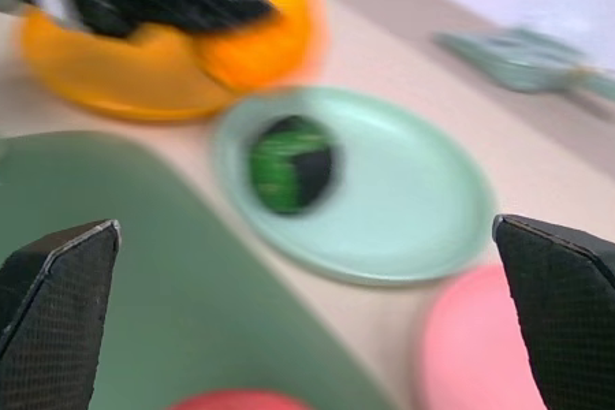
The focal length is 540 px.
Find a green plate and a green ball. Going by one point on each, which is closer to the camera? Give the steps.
Green plate: at (405, 215), depth ≈ 36.5 cm
Green ball: at (293, 156), depth ≈ 32.0 cm
Comparison: 32.0 < 36.5
Closer: green ball
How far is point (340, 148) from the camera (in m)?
0.410
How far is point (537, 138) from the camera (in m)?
0.500
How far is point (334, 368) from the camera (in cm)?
27.1
